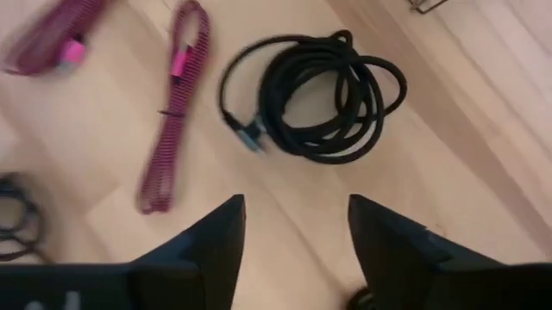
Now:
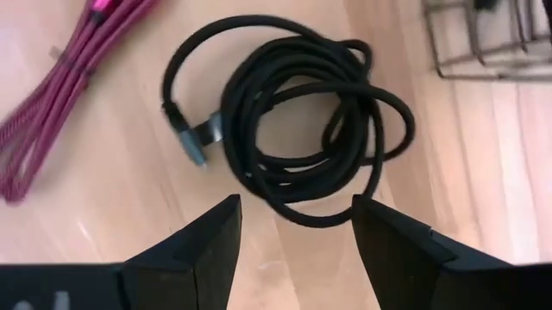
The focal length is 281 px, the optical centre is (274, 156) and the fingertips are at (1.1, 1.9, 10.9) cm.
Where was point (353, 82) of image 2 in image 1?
[343, 58]
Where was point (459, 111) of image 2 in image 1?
[453, 33]
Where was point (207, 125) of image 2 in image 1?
[254, 122]
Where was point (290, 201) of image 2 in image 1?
[321, 153]
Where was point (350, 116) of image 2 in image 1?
[350, 82]
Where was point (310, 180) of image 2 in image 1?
[332, 136]
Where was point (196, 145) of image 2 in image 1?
[251, 138]
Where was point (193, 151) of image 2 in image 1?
[251, 143]
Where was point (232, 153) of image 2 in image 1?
[274, 136]
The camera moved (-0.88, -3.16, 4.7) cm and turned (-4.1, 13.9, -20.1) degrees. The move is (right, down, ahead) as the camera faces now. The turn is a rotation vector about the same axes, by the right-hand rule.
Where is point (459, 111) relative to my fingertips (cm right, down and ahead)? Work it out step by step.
Match in image 1: (453, 33)
Lens distortion: small
Without the rotation = (453, 33) rotated by (4.1, -13.9, 20.1) degrees = (403, 78)
Disparity in x = 403 - 459 = -56 px
Pixels from centre = 403 - 274 = 129 px
Depth = (focal length * move right - pixels from centre * move ahead) / disparity = (281 * (-0.88) - 129 * 4.7) / (-56) = (-247.28 - 606.3) / (-56) = -853.58 / (-56) = 15.2 cm
Right of the camera: about 10.2 cm
Down from the camera: about -2.5 cm
Offset = (right, down, depth) - fingertips = (10.2, -2.5, 15.2) - (1.1, 1.9, 10.9) = (9.1, -4.4, 4.3) cm
Would closing now pinch that exact spot? no
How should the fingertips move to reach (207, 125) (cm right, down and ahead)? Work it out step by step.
Match in image 1: (254, 122)
Lens distortion: small
Without the rotation = (254, 122) rotated by (4.1, -13.9, 20.1) degrees = (201, 82)
Disparity in y = 82 - 125 = -43 px
Pixels from centre = 82 - 156 = -74 px
Depth = (focal length * move down - pixels from centre * move ahead) / disparity = (281 * (-3.16) - (-74) * 4.7) / (-43) = (-887.96 - (-347.8)) / (-43) = -540.16 / (-43) = 12.6 cm
Right of the camera = (x - centre x) * depth / focal length = (207 - 274) * 12.6 / 281 = -3.0 cm
Down from the camera = (y - centre y) * depth / focal length = (125 - 156) * 12.6 / 281 = -1.4 cm
Offset = (right, down, depth) - fingertips = (-3.0, -1.4, 12.6) - (1.1, 1.9, 10.9) = (-4.1, -3.3, 1.7) cm
Would closing now pinch that exact spot? no
